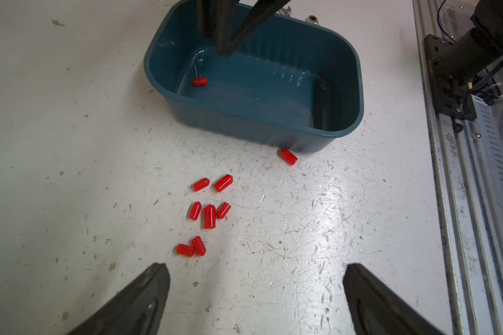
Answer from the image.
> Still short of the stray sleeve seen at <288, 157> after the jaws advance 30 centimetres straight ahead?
No.
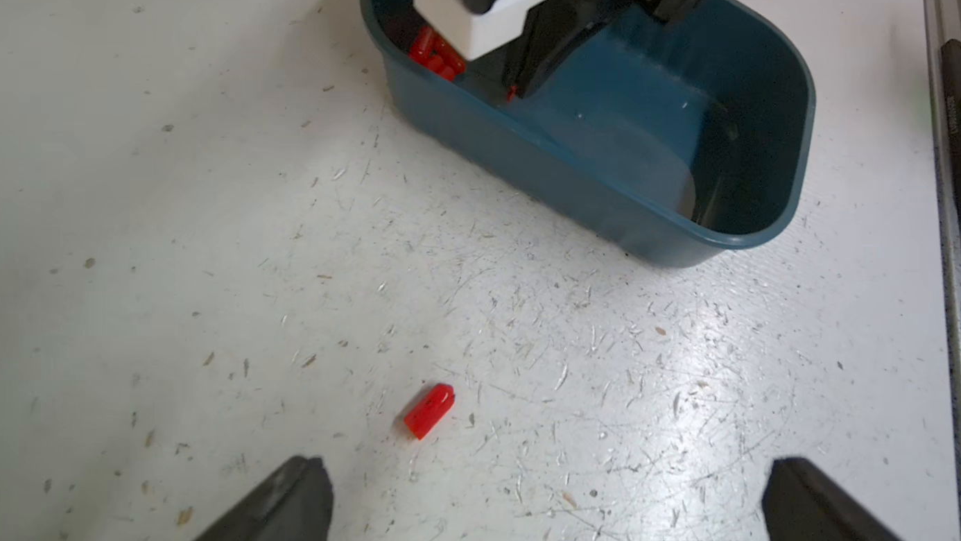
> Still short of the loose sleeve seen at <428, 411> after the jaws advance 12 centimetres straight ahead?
No.
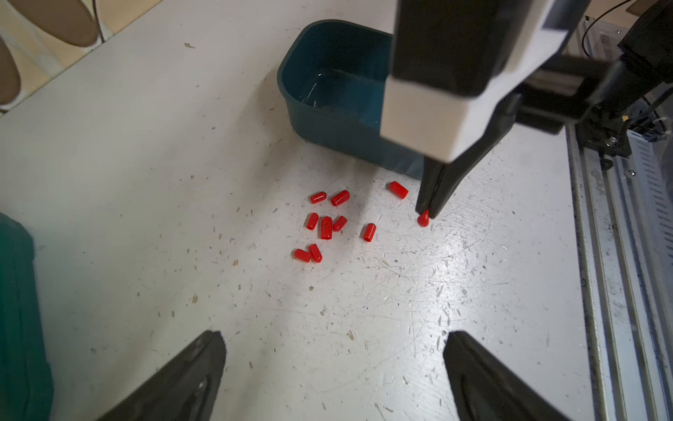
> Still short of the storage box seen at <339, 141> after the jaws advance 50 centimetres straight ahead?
No.
